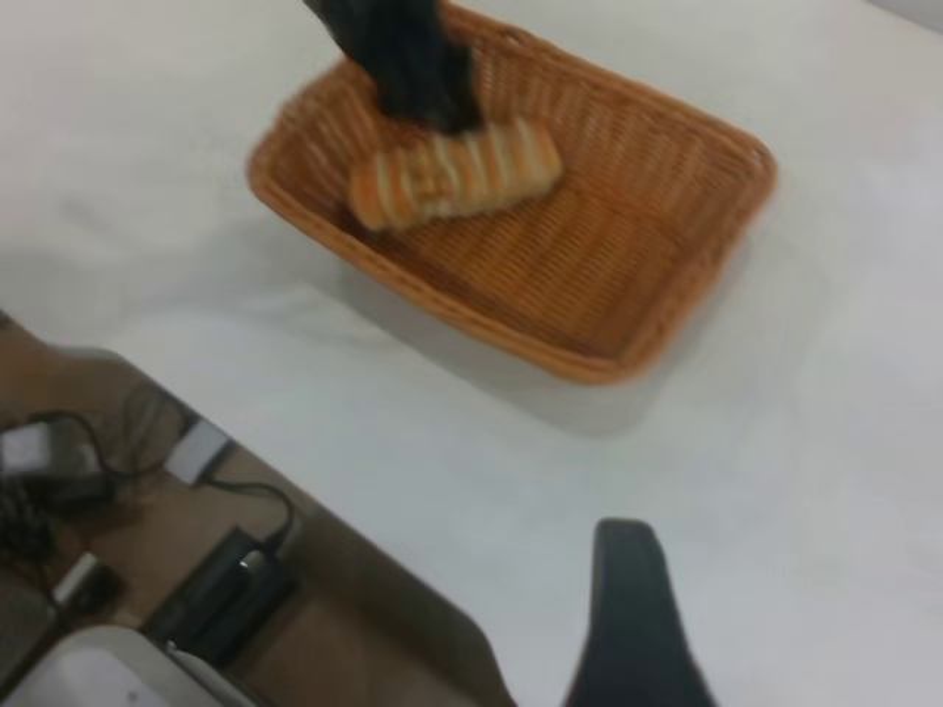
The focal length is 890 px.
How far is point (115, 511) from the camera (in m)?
1.505
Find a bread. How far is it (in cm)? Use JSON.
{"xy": [458, 168], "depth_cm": 59.4}
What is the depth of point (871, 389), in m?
0.572
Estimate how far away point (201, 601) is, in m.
1.360
